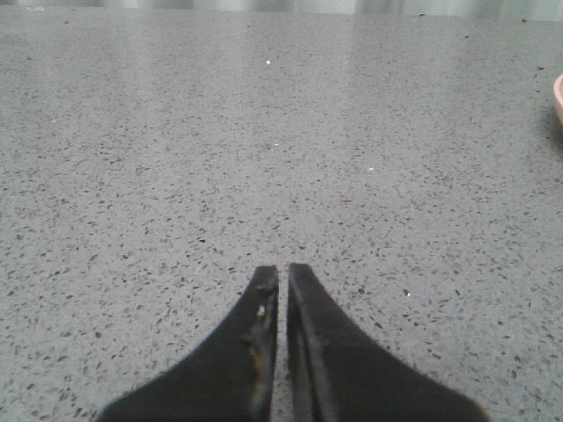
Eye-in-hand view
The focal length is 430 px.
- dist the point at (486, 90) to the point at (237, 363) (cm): 35.9
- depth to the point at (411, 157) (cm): 26.8
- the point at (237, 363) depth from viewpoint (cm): 7.1
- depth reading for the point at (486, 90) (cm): 36.2
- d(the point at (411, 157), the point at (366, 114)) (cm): 6.6
